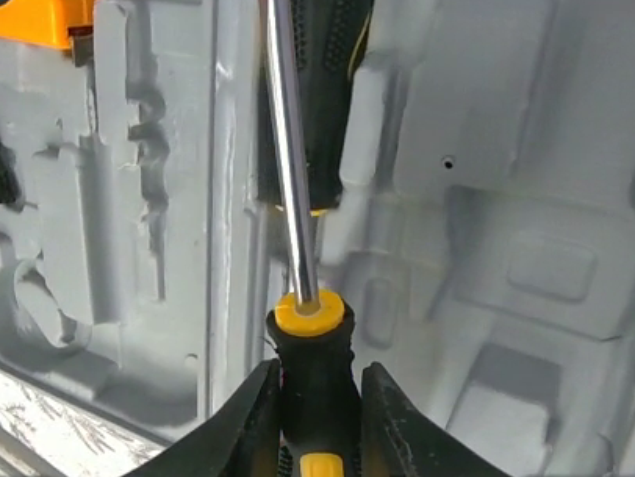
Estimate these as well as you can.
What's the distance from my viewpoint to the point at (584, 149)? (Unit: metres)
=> 0.140 m
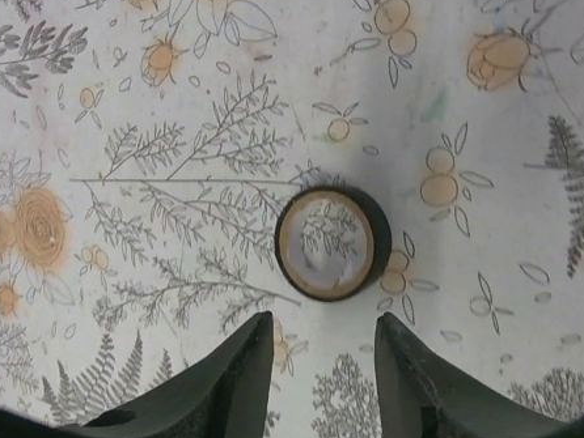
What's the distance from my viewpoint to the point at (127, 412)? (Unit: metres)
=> 0.077 m
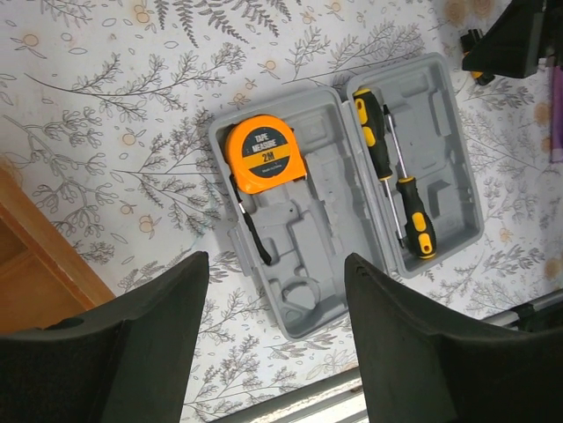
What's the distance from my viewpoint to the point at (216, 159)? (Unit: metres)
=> 0.264 m
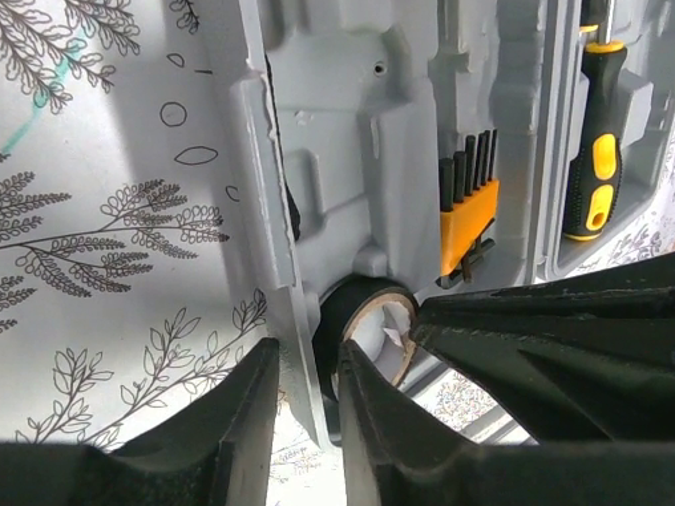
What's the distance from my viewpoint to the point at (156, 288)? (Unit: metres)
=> 0.128 m
